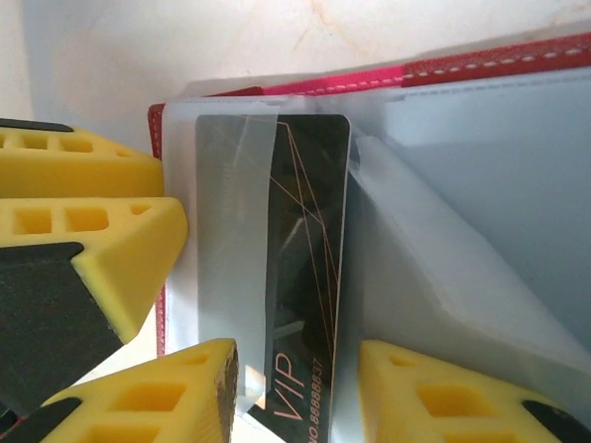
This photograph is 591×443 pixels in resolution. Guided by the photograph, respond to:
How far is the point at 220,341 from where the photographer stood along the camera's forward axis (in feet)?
0.286

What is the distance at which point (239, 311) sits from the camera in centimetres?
11.4

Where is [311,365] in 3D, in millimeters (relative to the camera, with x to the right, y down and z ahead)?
(4, 35, 94)

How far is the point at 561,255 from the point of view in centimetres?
6.7

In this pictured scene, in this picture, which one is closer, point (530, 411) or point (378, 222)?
point (530, 411)

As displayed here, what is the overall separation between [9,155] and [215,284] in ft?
0.234

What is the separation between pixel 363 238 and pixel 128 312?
0.212 feet

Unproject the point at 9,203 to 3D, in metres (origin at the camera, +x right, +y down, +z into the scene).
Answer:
(-0.071, -0.004, 0.095)

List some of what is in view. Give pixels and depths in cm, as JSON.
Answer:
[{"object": "card holder", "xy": [474, 64], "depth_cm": 7.2}, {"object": "black credit card", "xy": [306, 278], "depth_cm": 9.2}]

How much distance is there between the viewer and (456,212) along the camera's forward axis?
0.258 feet

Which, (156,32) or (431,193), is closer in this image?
(431,193)

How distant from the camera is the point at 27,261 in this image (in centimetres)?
8.2

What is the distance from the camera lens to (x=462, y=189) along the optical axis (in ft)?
0.254

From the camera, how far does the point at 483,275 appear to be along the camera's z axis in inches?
2.89

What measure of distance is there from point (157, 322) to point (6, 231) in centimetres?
8.8

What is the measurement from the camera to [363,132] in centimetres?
9.0

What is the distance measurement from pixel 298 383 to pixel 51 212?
7.6 cm

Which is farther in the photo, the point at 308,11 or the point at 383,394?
the point at 308,11
